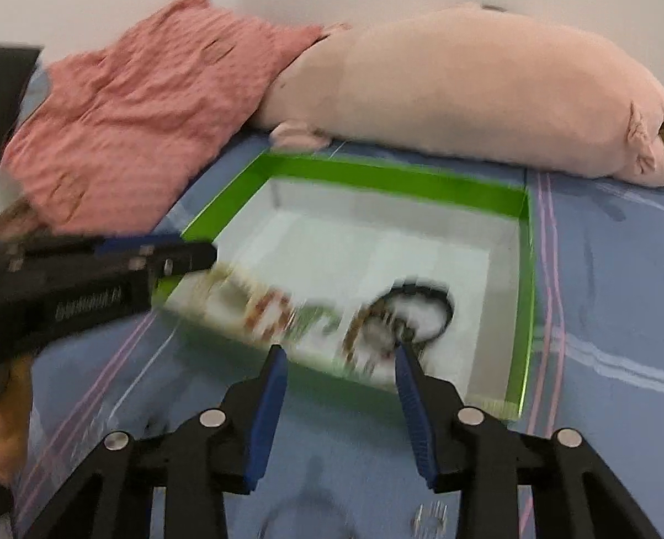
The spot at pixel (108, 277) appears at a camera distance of 3.6 inches.
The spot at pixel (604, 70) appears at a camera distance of 10.5 inches.
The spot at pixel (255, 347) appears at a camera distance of 7.8 inches.
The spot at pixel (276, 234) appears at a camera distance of 14.3 inches.
